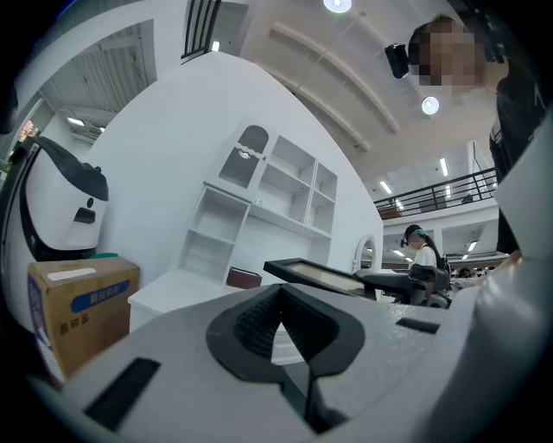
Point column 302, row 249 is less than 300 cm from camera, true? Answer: Yes
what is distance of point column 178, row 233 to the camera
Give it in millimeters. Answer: 771 mm
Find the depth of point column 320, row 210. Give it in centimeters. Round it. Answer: 125 cm
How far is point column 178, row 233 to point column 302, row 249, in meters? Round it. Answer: 1.03 m
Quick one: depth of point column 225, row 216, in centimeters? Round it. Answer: 94 cm
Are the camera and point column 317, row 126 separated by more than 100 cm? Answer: Yes
